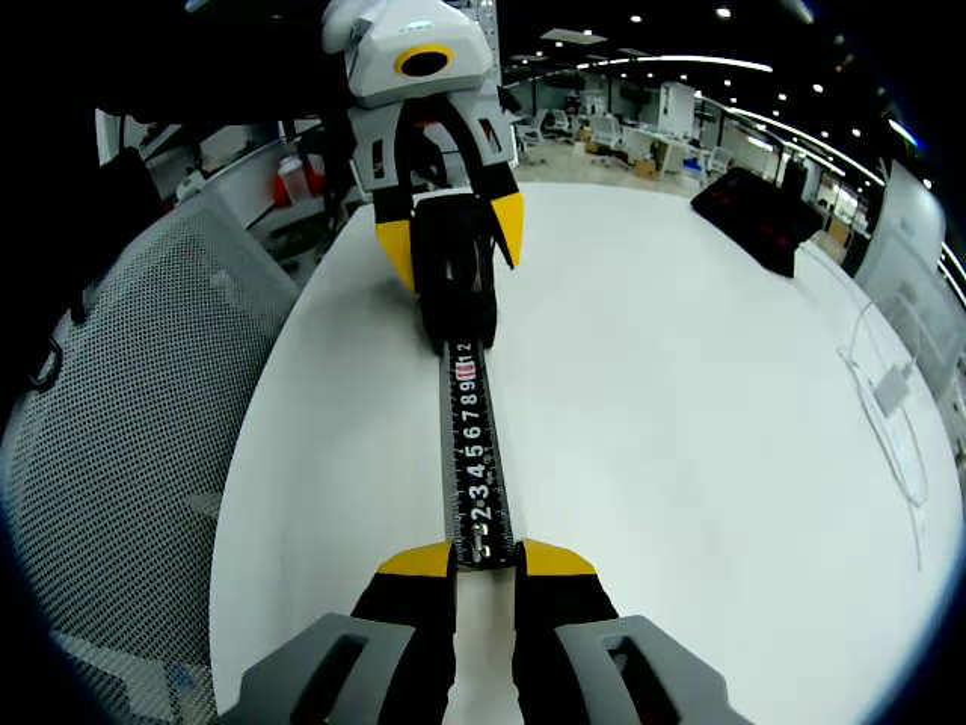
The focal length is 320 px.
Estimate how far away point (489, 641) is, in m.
0.099
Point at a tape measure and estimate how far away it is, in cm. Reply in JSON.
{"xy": [480, 532], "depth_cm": 11.7}
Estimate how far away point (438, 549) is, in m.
0.093
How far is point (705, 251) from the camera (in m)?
0.301
